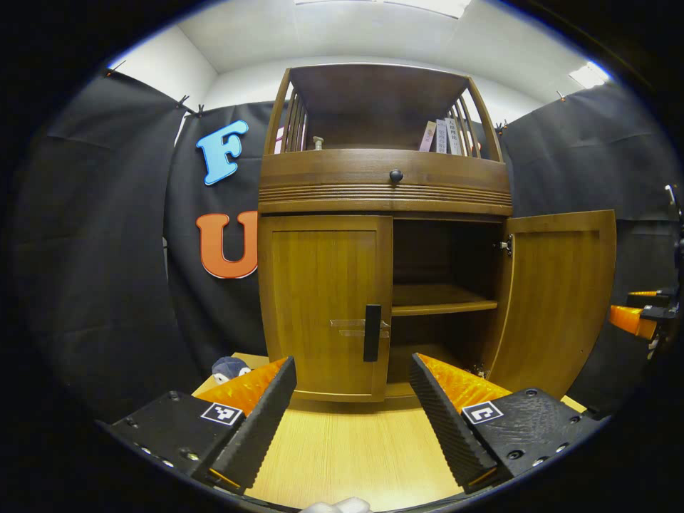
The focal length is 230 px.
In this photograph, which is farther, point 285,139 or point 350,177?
point 285,139

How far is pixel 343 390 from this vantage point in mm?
480

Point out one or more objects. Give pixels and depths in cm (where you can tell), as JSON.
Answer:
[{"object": "desk", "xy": [353, 449]}, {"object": "double-door shoe cabinet", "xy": [382, 192], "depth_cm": 42.4}]

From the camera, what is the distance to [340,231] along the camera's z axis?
1.449 feet

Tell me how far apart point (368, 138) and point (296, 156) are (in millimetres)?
482

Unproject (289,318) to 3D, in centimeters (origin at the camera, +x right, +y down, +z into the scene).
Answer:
(-11.2, 14.8, 45.9)

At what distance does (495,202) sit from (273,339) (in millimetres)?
598

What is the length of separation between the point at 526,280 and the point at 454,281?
38.6 centimetres

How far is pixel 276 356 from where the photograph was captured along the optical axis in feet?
1.550

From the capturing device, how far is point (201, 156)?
32.10 inches

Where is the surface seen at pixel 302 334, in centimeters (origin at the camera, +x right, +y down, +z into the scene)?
(-8.8, 19.1, 46.3)

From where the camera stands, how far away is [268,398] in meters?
0.092

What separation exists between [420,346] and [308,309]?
54.2cm

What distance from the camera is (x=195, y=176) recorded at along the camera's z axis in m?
0.816

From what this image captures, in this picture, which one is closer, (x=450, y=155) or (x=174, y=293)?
(x=450, y=155)

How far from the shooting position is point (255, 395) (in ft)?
0.301

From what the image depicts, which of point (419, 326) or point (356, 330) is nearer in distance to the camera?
point (356, 330)

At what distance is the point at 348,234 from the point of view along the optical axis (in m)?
0.440
